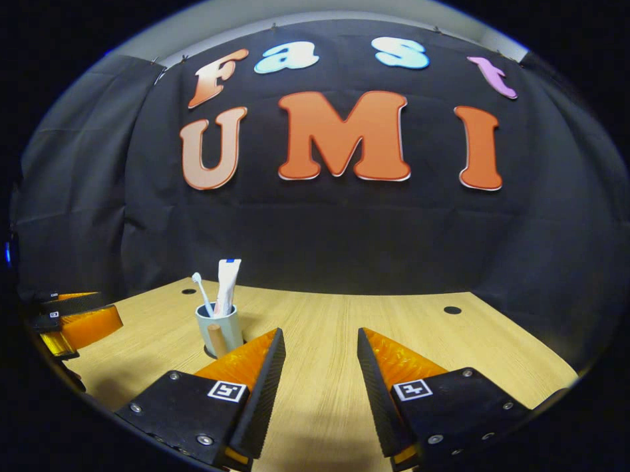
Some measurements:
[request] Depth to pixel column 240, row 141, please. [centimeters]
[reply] 54.5 centimeters.
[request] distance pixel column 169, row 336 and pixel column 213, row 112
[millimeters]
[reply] 754 millimeters.
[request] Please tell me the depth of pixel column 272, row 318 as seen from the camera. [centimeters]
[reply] 49.3 centimeters.
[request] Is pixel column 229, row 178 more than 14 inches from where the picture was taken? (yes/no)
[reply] Yes.
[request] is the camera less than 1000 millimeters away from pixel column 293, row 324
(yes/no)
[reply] Yes.
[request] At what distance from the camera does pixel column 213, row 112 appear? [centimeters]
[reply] 53.6 centimeters.
